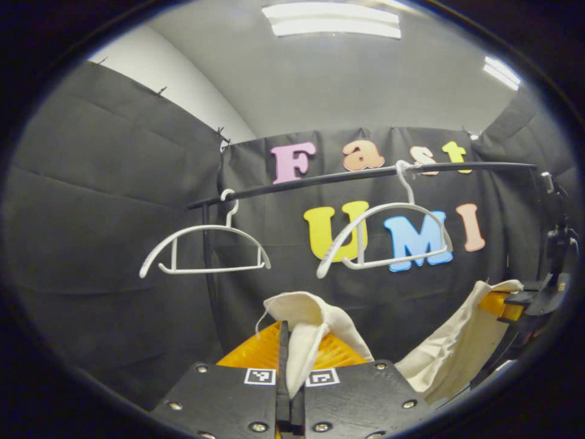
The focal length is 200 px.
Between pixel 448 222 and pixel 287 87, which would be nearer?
pixel 448 222

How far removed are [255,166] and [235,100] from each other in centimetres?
211.3

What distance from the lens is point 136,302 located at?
478mm

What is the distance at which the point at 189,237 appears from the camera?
83.8 centimetres

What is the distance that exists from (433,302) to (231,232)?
1.081 m

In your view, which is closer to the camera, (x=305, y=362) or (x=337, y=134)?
(x=305, y=362)

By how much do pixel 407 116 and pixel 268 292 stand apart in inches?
112.87

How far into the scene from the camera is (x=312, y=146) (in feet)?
3.774

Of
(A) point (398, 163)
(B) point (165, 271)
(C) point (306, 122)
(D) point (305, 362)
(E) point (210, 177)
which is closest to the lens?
(D) point (305, 362)

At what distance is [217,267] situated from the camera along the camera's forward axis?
3.023 feet

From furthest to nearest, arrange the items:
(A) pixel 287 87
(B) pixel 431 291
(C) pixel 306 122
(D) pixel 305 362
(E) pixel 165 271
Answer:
1. (C) pixel 306 122
2. (A) pixel 287 87
3. (B) pixel 431 291
4. (E) pixel 165 271
5. (D) pixel 305 362

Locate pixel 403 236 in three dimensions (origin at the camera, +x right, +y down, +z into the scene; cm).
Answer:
(54.2, 9.1, 84.1)

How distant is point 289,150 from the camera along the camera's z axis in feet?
3.902

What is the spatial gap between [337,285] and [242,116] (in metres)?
3.127

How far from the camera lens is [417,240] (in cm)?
80.8

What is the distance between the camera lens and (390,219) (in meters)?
0.889

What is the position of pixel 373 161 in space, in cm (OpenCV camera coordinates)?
(47.6, -38.3, 102.3)

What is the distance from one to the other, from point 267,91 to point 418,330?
3171mm

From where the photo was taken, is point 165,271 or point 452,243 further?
point 452,243

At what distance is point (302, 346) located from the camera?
0.092m

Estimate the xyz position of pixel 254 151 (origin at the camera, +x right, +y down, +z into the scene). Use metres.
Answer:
(-0.261, -0.533, 1.253)

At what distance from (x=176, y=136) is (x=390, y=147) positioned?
4.234 feet

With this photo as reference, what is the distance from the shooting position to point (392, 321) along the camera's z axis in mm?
665
